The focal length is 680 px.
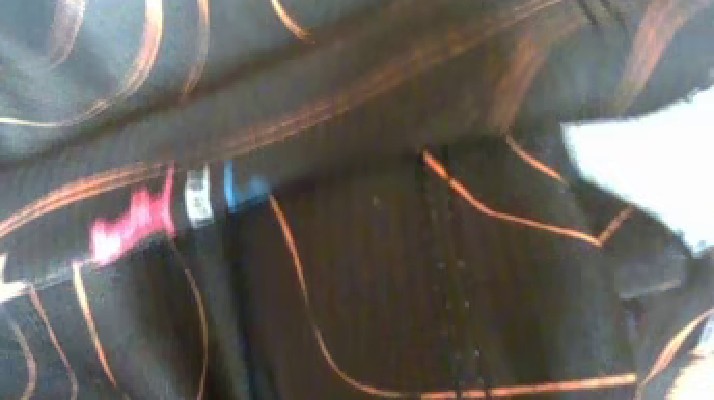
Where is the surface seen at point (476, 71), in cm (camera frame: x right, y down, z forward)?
(2.7, -2.9, 15.9)

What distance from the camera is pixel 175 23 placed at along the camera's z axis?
0.151m

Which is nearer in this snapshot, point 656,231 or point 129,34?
point 129,34

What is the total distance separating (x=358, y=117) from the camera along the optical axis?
15.7cm

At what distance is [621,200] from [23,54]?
147mm

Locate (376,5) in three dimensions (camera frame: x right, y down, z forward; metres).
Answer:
(0.004, -0.044, 0.154)

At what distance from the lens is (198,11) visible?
0.150m

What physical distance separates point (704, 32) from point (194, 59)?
115mm

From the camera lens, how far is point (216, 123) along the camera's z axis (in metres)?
0.158

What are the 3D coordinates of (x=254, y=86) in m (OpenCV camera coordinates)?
(-0.024, -0.027, 0.158)

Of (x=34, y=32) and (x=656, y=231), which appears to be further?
(x=656, y=231)

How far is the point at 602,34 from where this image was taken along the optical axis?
0.158 m

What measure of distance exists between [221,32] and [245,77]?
0.46 inches

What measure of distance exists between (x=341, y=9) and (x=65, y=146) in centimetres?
7.4

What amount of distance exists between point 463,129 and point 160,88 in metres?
0.072

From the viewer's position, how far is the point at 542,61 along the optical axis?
160 millimetres

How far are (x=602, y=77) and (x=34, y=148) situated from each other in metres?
0.137

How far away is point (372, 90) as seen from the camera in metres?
0.157

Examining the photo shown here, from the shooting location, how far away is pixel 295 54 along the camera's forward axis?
15.6cm

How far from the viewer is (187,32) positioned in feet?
0.498
